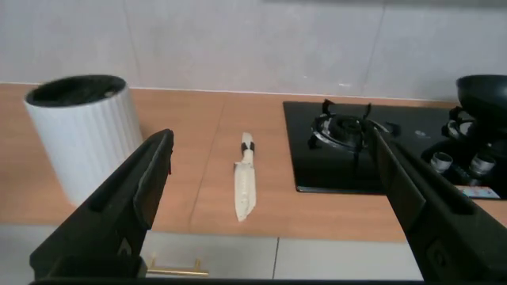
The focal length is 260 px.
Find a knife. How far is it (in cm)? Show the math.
Location: (245, 196)
Edges: (234, 176), (254, 176)
Size in pixels = 254 - 234 = 20 px
Real size ≈ 4.0 cm
Depth = focal length · real size / size in pixels = 260 · 4.0 / 20 = 52.0 cm
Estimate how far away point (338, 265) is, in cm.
51.1
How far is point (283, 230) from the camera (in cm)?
43.9
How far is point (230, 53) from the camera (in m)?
0.865
